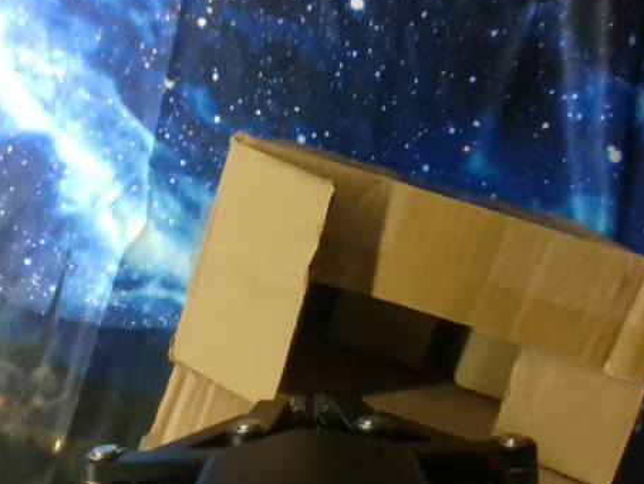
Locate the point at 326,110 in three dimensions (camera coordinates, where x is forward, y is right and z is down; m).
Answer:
(0.410, 0.003, -0.084)

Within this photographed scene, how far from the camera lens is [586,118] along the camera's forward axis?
15.47 inches

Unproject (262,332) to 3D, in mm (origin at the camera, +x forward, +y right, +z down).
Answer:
(271, -25, 38)

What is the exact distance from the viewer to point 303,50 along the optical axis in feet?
1.324

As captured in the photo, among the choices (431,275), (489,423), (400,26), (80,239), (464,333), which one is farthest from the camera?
(80,239)

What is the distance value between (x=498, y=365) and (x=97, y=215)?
0.891 feet

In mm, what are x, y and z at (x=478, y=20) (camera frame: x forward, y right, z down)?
(396, 97, -137)

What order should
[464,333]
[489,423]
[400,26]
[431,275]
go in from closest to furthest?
[431,275], [489,423], [464,333], [400,26]

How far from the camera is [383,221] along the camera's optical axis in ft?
0.927

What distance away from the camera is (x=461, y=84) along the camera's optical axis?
40.3 cm

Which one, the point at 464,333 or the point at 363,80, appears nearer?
the point at 464,333

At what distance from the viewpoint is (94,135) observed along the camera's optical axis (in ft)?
1.376

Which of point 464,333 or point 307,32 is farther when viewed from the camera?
point 307,32

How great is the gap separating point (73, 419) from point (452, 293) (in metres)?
0.302

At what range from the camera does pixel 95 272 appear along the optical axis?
1.428 ft

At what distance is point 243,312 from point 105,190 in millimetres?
196

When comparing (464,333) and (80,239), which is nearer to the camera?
(464,333)

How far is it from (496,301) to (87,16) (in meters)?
0.306

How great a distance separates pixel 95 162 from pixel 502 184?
0.266m

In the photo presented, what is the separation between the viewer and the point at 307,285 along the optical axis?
0.260 meters

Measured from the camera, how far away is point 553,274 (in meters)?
0.282

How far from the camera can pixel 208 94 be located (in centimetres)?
41.1

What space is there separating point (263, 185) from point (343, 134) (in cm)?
15.7
